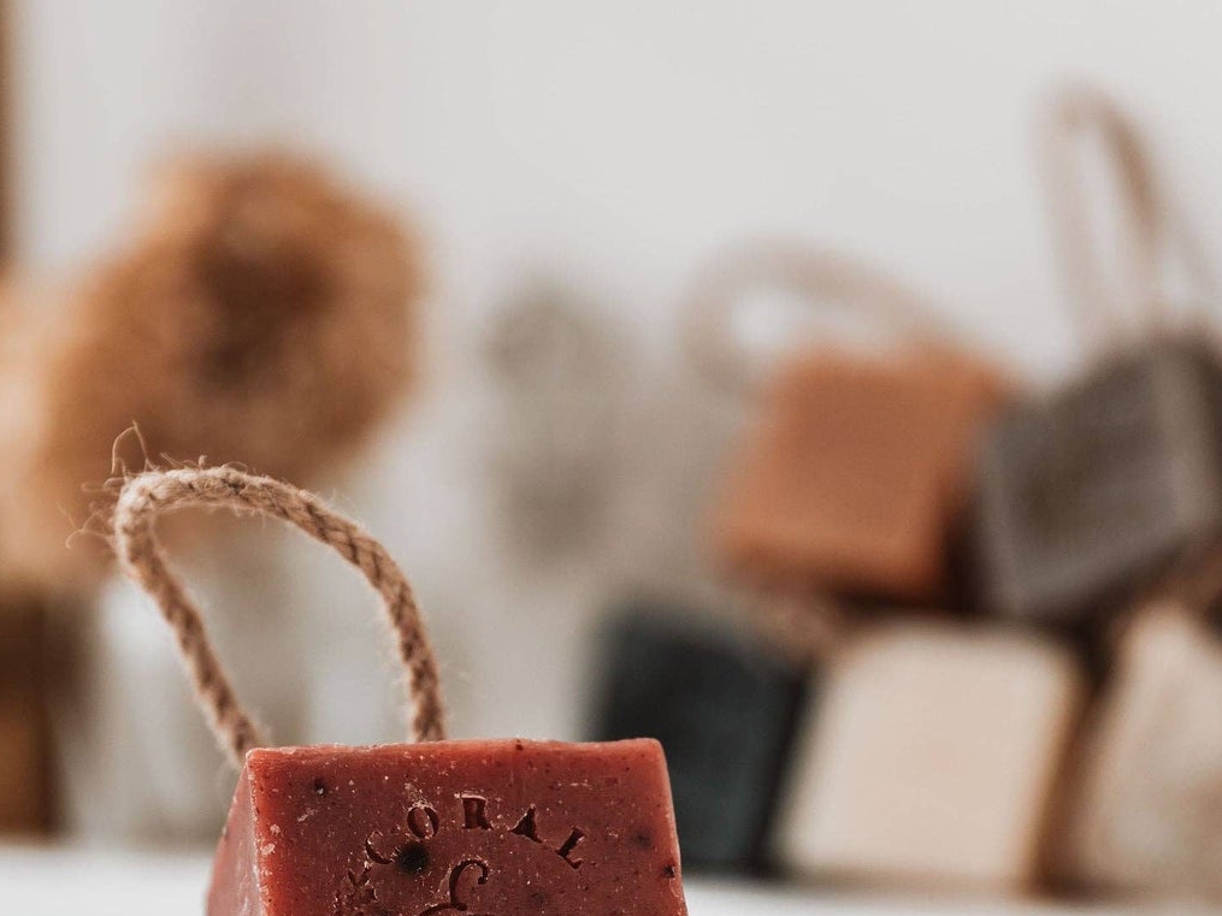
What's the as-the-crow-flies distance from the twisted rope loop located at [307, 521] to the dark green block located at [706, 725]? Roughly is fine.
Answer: 403 millimetres
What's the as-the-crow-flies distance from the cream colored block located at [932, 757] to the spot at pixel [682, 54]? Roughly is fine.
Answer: 235 millimetres
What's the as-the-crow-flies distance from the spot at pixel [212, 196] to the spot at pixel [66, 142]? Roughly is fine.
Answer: 221 millimetres
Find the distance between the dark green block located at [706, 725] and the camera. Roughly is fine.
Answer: 854 millimetres
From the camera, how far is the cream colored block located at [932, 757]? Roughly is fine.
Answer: 805 millimetres
